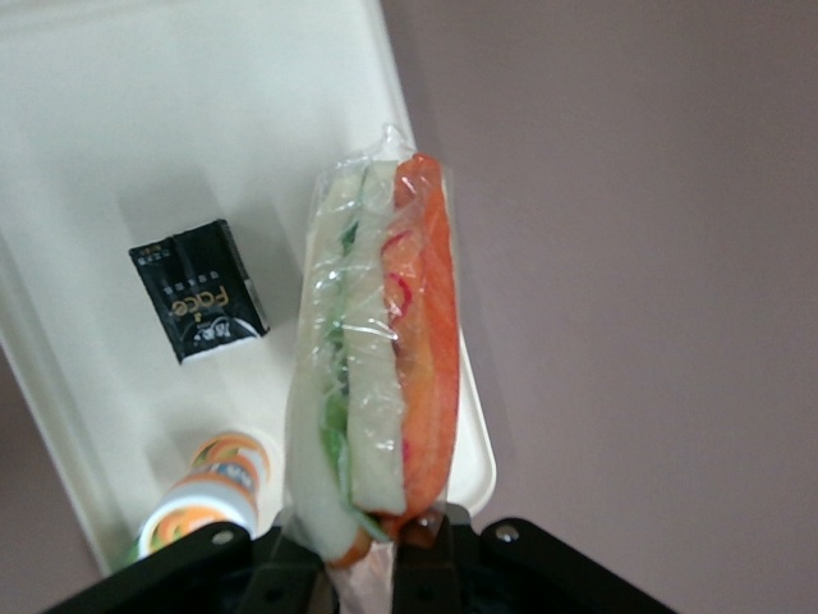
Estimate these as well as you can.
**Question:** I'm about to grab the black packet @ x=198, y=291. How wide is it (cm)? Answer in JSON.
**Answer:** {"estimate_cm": 5.5}

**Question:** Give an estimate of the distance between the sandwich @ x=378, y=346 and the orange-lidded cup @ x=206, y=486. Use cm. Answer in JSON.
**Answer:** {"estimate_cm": 20.0}

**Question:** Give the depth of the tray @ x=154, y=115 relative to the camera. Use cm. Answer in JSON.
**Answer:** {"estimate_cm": 28.7}

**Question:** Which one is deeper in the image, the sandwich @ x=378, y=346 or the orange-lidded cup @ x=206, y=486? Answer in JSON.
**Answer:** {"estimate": "orange-lidded cup"}

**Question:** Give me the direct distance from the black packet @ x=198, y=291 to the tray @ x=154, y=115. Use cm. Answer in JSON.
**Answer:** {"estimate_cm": 10.8}

